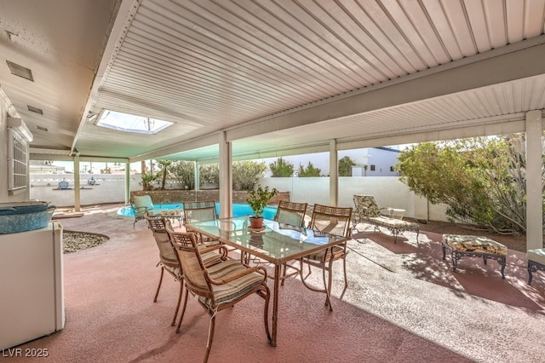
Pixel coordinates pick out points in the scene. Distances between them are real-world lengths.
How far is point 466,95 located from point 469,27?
6.04ft

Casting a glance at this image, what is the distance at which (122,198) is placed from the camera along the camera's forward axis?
1399cm

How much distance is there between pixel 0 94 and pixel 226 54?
370 centimetres

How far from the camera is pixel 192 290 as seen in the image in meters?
2.02

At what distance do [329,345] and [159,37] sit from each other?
3069mm

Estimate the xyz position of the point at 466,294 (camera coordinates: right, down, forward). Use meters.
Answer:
(2.41, 1.40, 2.92)

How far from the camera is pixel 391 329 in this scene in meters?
2.24

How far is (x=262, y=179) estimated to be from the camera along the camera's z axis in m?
13.2

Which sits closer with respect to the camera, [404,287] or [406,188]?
[404,287]

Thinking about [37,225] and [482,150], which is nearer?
[37,225]

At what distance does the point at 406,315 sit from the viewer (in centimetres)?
246

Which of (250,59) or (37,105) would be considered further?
(37,105)

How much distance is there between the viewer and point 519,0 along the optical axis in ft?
5.64

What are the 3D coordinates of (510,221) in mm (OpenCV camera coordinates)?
(6022, 1002, 5953)

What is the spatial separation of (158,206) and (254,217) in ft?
34.3

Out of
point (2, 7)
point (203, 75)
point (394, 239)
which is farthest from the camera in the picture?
point (394, 239)

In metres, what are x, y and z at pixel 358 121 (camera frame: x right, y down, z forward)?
(1.82, -1.28, 5.00)

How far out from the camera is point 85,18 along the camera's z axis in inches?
72.1

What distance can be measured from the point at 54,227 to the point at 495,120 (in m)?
7.15

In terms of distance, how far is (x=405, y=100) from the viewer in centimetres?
296

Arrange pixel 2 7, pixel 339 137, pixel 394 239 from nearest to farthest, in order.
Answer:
pixel 2 7
pixel 394 239
pixel 339 137

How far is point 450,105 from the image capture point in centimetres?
392

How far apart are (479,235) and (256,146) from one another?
711 centimetres
